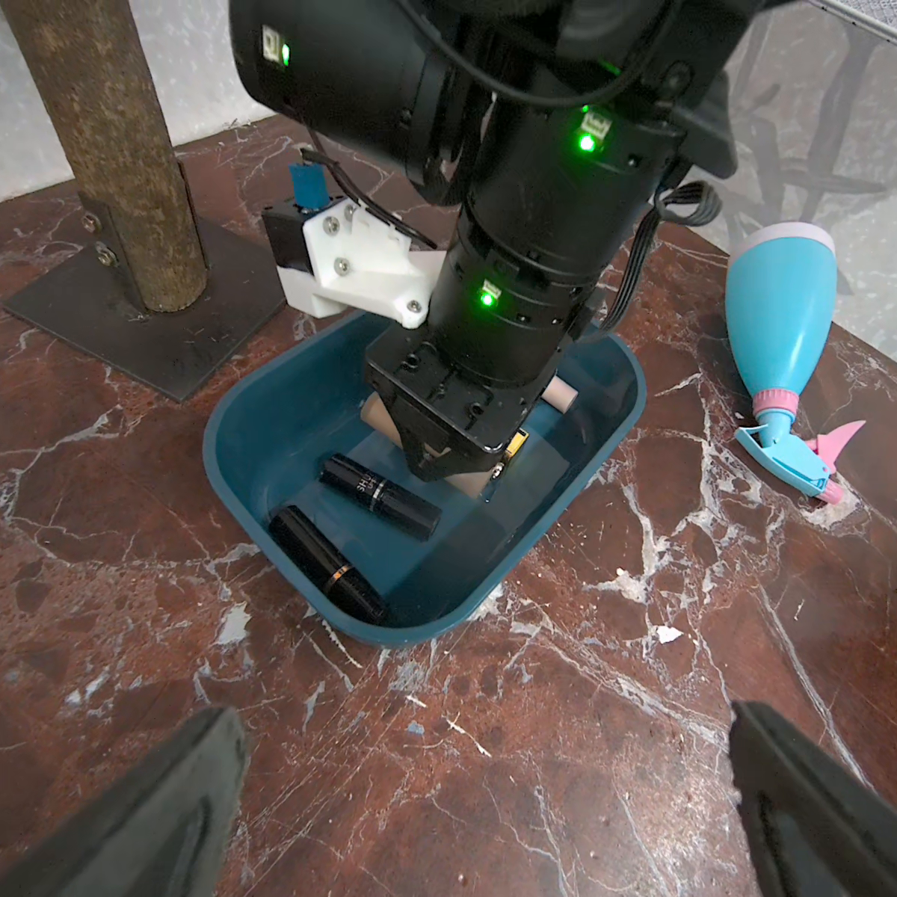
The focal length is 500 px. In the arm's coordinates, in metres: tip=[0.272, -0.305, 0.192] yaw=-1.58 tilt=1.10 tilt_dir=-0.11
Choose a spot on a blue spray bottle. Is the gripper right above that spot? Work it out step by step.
Blue spray bottle: at (781, 282)
Going straight down, the gripper lands at: (409, 791)
Error right in the picture ~ 0.269 m
Error up in the picture ~ 0.323 m
Picture right, in the arm's axes = (cos(yaw), sin(yaw)) = (cos(-1.58), sin(-1.58)) = (-0.009, -1.000)
Picture up, in the arm's axes = (-sin(yaw), cos(yaw)) = (1.000, -0.009)
Move = error right * picture right + error up * picture up = 0.269 * (-0.009, -1.000) + 0.323 * (1.000, -0.009) = (0.321, -0.272) m
New position = tip + move = (0.272, -0.305) + (0.321, -0.272) = (0.593, -0.577) m
Length of the move = sqrt(0.321**2 + (-0.272)**2) = 0.421 m
Lined up (within 0.02 m)? 0.421 >= 0.02, so no
